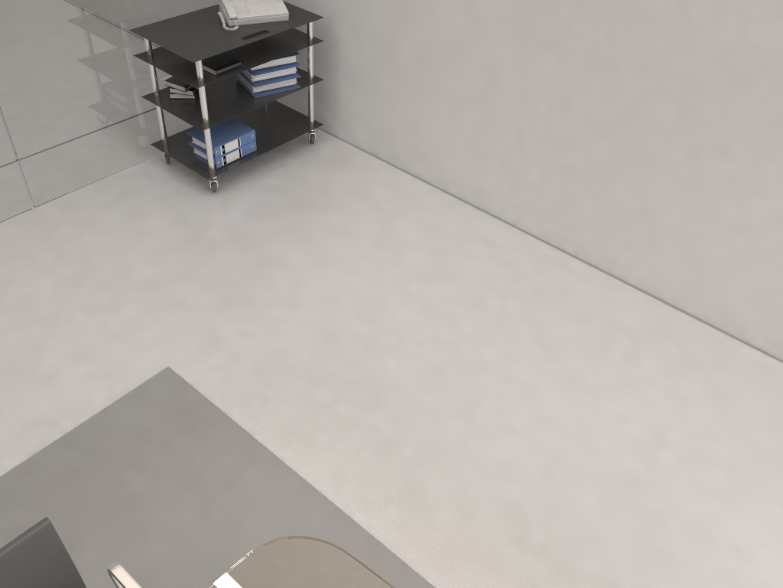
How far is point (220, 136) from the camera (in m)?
4.16
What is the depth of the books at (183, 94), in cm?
413.1
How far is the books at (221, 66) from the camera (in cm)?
384.6
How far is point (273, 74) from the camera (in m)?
4.19
